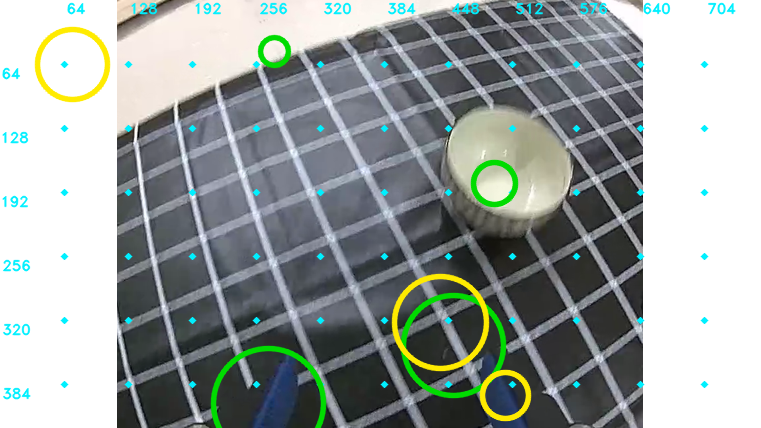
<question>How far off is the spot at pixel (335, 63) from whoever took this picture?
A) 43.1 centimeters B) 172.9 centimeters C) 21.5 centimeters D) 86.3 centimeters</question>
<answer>A) 43.1 centimeters</answer>
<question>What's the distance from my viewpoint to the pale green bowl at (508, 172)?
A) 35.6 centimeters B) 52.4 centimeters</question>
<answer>A) 35.6 centimeters</answer>
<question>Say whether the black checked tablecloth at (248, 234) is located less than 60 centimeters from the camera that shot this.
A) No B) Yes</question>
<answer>B) Yes</answer>
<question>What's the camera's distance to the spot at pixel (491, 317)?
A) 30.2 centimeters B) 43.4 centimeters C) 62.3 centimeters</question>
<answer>A) 30.2 centimeters</answer>
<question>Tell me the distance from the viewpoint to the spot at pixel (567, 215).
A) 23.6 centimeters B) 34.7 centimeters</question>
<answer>B) 34.7 centimeters</answer>
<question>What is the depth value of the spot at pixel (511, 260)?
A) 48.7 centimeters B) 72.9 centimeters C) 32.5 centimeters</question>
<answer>C) 32.5 centimeters</answer>
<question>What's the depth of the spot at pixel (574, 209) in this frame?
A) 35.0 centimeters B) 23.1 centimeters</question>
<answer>A) 35.0 centimeters</answer>
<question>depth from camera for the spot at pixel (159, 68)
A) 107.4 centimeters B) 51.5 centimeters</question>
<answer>A) 107.4 centimeters</answer>
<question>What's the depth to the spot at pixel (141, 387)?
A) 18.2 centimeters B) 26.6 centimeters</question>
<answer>B) 26.6 centimeters</answer>
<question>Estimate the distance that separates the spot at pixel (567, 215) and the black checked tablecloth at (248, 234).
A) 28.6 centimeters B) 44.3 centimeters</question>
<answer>A) 28.6 centimeters</answer>
